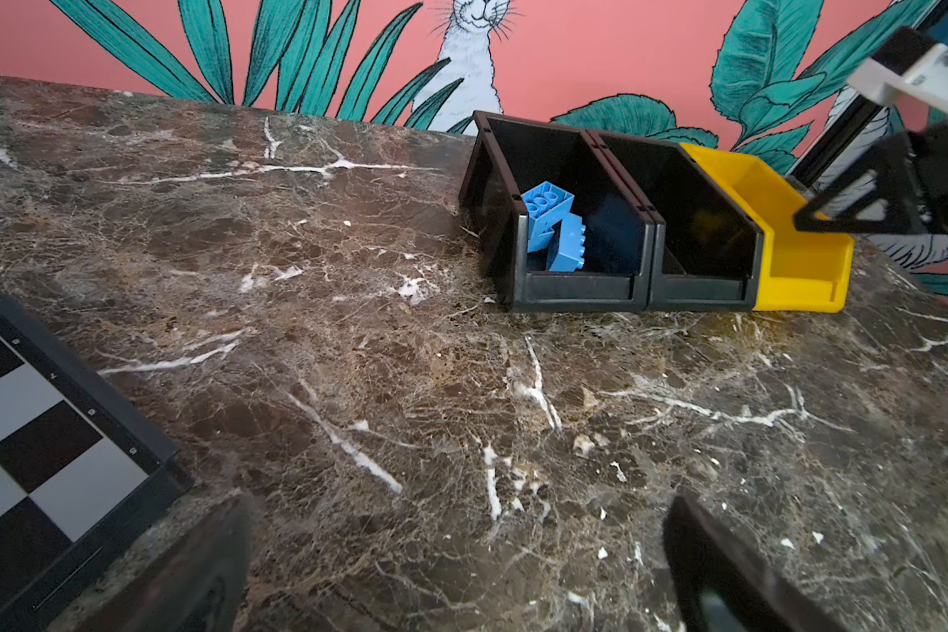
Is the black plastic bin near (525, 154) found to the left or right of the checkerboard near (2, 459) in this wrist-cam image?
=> right
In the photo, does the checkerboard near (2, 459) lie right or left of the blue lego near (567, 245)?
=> left
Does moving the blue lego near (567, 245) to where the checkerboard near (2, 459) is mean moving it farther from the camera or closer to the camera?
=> closer
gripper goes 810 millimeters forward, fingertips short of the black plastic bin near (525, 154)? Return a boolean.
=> false
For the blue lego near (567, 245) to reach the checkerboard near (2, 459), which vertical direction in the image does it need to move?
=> down
